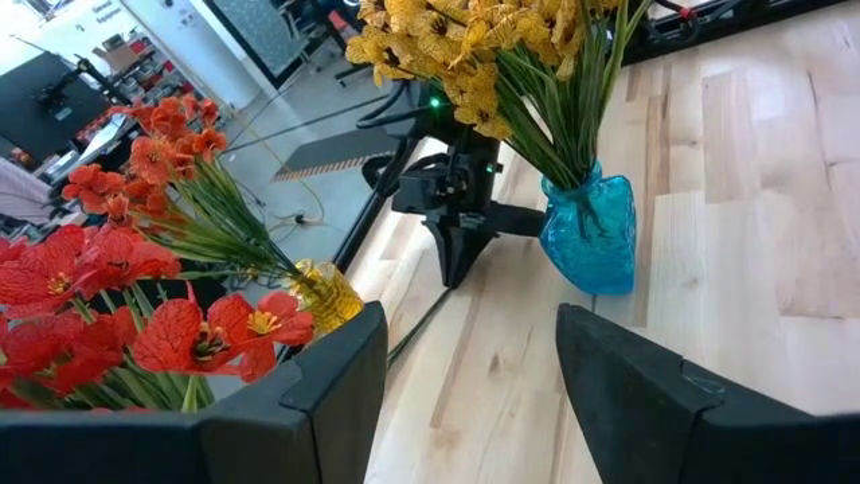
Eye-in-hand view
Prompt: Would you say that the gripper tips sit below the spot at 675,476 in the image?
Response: No

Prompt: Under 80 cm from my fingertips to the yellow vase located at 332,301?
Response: Yes

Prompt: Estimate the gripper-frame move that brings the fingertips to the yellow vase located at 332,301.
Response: Left: 13.0 cm, down: 18.1 cm, forward: 36.2 cm

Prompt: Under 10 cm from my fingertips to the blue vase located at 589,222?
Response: No

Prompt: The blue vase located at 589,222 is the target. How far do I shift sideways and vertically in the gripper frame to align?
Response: Right: 10.9 cm, down: 4.2 cm

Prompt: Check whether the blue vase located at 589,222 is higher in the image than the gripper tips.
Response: Yes

